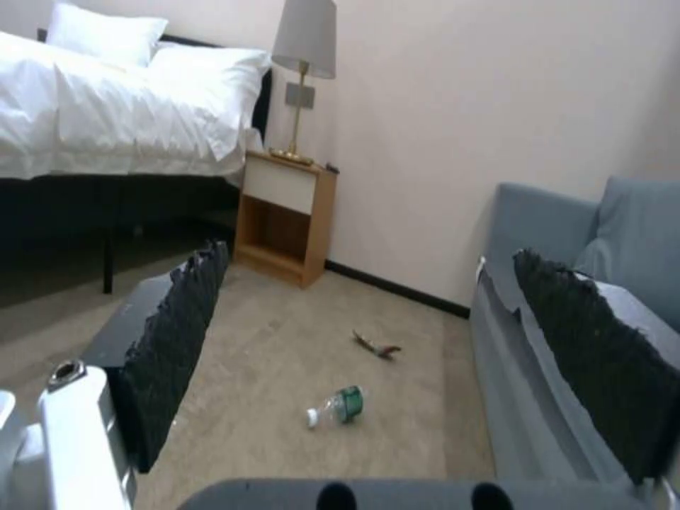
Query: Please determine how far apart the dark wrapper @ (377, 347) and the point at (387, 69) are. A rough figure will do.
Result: roughly 4 feet
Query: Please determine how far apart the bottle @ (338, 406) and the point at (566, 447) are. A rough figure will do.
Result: roughly 2 feet
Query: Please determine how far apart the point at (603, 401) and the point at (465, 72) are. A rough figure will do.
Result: roughly 6 feet
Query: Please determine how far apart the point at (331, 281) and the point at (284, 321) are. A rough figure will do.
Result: roughly 2 feet
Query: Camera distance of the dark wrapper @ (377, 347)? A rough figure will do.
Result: roughly 4 feet
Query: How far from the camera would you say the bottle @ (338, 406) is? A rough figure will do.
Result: roughly 3 feet
